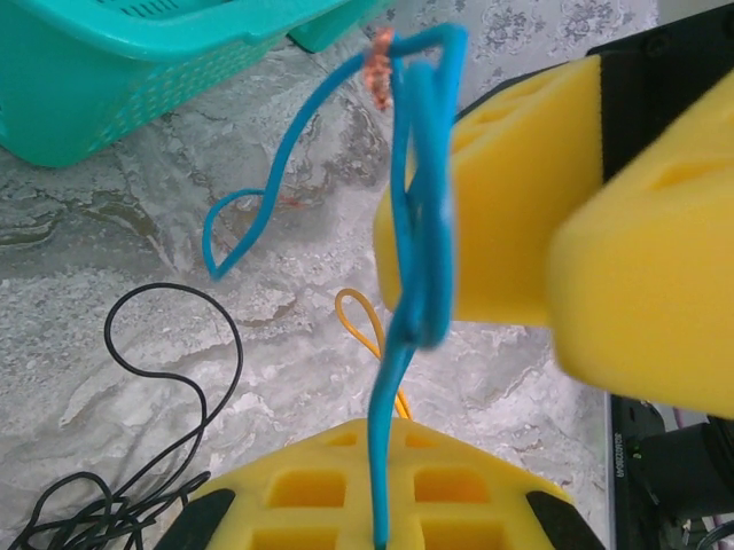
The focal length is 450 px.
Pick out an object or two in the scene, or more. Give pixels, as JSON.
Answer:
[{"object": "yellow cable", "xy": [367, 327]}, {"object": "black cable", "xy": [172, 376]}, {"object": "blue cable", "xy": [412, 229]}]

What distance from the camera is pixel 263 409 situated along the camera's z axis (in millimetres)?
201

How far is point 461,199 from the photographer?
0.071 meters

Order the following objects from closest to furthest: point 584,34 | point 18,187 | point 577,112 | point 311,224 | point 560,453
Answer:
point 577,112 → point 18,187 → point 311,224 → point 560,453 → point 584,34

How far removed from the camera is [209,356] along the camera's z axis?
0.198 meters

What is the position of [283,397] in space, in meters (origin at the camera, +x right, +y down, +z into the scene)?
(-0.042, 0.057, 0.210)

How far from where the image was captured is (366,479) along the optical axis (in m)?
0.066

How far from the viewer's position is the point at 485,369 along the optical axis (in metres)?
0.320

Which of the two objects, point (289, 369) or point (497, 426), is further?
point (497, 426)

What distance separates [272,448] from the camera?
19.4 centimetres

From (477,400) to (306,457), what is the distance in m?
0.244

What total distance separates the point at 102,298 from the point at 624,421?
0.409 m

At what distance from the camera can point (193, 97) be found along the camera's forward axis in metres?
0.276

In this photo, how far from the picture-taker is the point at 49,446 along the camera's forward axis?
0.148 meters

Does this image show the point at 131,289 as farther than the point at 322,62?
No

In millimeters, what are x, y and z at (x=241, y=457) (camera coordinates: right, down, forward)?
(-54, 75, 184)

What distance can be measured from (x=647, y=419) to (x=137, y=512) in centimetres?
43.0

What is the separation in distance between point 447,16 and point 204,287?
47.8cm
